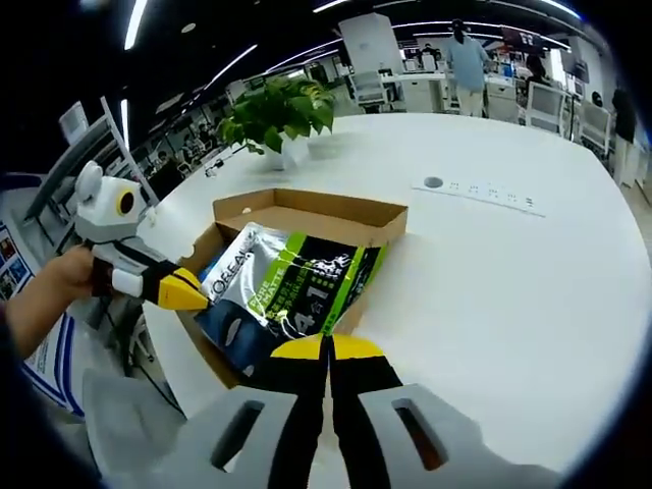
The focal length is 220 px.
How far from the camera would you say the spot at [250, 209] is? Roughly 42.2 centimeters from the viewpoint.
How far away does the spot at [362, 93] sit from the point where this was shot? The camera is 262.9 centimeters from the spot at [362, 93].
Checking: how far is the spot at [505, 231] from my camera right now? It's about 25.4 centimeters away.
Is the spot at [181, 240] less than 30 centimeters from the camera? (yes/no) No.
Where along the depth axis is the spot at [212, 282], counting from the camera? 18.0 centimeters from the camera.
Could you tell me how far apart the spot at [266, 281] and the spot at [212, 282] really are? 6.1 centimeters
